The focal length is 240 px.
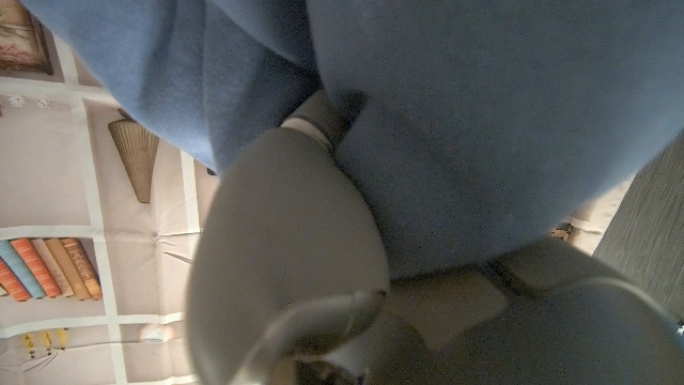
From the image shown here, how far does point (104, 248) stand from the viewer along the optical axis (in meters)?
0.409

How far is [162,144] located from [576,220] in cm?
87.2

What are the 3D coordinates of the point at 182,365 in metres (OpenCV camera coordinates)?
(-0.319, 0.311, 0.488)

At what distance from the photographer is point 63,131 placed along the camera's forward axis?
0.359m

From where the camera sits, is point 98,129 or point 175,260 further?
point 175,260

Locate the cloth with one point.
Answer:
(471,107)

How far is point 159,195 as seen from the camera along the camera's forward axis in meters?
0.399

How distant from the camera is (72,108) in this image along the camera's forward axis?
35.5 centimetres

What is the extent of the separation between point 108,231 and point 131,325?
17.4cm

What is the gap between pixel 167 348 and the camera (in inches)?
18.59

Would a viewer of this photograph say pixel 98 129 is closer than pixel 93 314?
Yes

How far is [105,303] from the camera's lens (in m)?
0.430

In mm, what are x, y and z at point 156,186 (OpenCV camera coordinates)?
(-301, -20, 395)

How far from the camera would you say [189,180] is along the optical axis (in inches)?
15.85

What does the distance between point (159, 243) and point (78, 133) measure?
192 mm

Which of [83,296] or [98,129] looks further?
[83,296]

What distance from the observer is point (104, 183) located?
1.265 ft

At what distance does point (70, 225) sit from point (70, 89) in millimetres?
197
